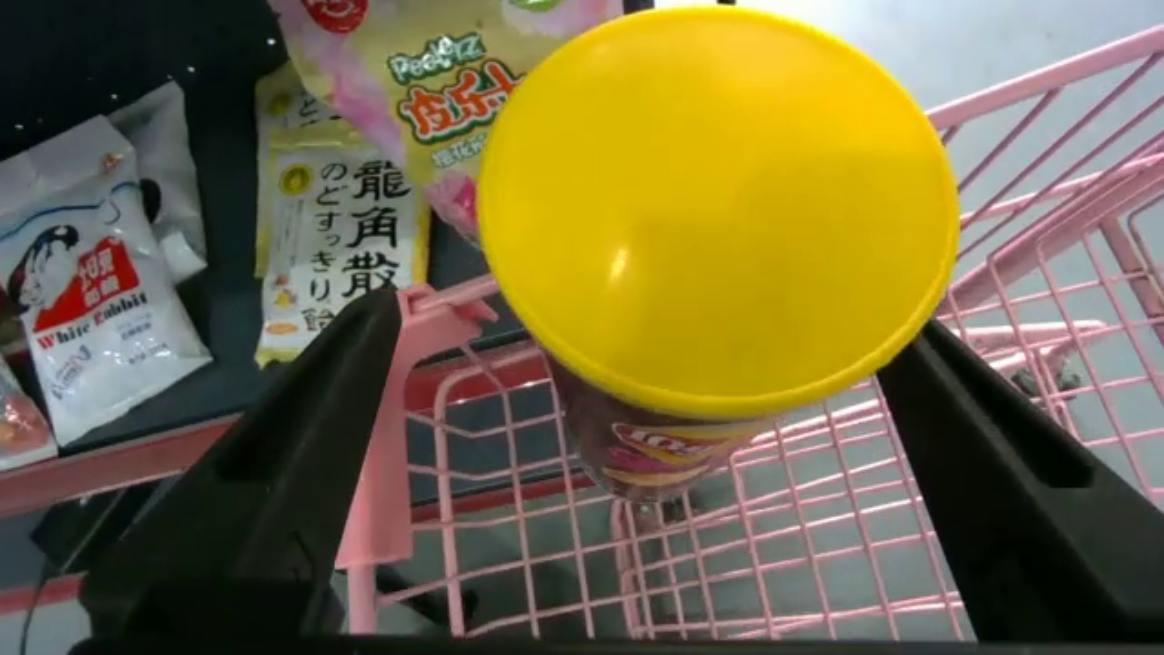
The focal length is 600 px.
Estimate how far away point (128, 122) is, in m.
0.50
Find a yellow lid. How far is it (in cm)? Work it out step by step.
Pixel: (713, 201)
Opposite edges: (479, 212), (959, 212)
Apparent size = 959 - 479 = 480 px
Physical size ≈ 6.5 cm
Distance = focal length × physical size / apparent size = 600 × 6.5 / 480 = 8.1 cm
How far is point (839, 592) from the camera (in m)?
0.77
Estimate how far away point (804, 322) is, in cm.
7.7
